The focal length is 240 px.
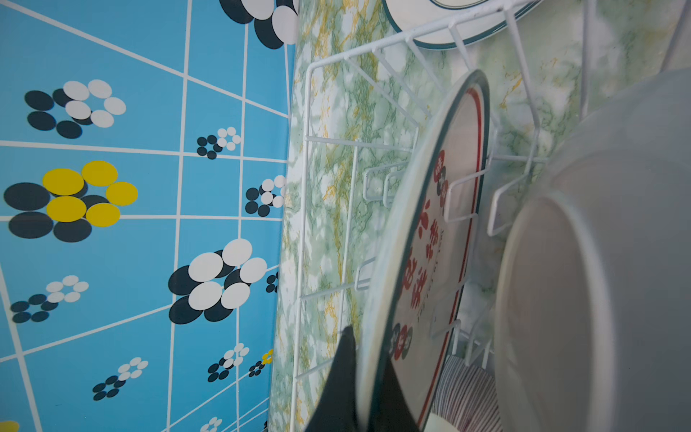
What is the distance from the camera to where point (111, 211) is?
34.7cm

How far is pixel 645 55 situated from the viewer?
0.15m

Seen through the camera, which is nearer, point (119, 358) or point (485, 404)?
point (485, 404)

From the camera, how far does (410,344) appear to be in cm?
13.6

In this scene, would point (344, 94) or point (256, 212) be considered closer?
point (344, 94)

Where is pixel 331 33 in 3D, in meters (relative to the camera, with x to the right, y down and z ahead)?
(-0.044, -0.227, 0.354)

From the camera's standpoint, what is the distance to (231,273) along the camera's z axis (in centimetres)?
49.1

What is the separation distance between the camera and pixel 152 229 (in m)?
0.39

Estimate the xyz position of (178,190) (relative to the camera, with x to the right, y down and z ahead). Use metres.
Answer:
(-0.300, -0.014, 0.396)

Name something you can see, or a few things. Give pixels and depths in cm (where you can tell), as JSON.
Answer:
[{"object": "red-lettered plate", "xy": [430, 243], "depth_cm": 13.9}, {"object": "dish rack", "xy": [303, 209]}]

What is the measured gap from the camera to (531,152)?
0.633 feet

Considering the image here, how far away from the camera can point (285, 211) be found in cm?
48.0

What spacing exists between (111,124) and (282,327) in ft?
1.42

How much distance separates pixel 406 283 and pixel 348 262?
25.2 centimetres

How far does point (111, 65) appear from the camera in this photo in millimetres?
313

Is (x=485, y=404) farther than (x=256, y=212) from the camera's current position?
No

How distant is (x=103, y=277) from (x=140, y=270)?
0.04 metres

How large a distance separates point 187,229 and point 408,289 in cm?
44.4
